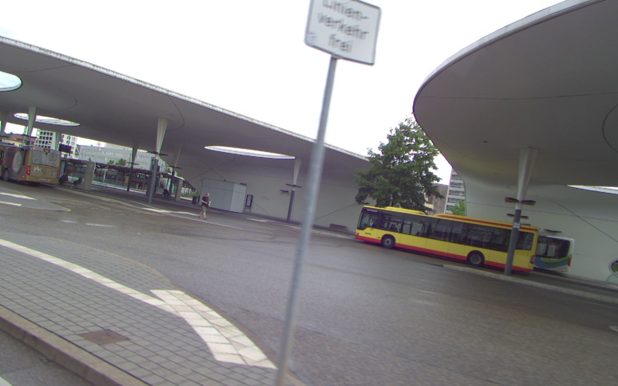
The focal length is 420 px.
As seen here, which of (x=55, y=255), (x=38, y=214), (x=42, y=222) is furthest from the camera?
(x=38, y=214)

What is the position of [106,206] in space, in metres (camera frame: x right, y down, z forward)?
(-11.85, 0.77, 23.51)

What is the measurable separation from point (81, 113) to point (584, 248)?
47181 mm

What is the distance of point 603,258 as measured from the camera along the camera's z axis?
125 feet

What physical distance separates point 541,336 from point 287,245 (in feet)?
39.7

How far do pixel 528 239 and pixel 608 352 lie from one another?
79.3 ft

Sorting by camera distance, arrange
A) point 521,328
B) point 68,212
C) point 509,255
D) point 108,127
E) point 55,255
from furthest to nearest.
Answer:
point 108,127, point 509,255, point 68,212, point 521,328, point 55,255

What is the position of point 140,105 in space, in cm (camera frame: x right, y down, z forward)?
(-1213, -606, 2936)

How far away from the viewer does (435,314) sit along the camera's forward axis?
8.39m

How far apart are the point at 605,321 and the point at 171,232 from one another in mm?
14277

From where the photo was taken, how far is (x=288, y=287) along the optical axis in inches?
336

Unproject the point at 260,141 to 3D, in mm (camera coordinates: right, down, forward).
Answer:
(-4288, -4281, 36356)

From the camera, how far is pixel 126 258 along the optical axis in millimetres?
7985

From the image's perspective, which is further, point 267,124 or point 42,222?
point 267,124

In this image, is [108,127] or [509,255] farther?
[108,127]

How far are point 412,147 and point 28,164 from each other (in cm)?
2960

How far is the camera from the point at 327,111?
300cm

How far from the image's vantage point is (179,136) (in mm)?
41587

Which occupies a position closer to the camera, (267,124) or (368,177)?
(267,124)

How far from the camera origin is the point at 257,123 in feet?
104

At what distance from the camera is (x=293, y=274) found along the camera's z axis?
10.5 m

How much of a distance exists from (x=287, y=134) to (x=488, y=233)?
16.6 m

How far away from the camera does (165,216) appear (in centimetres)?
2378
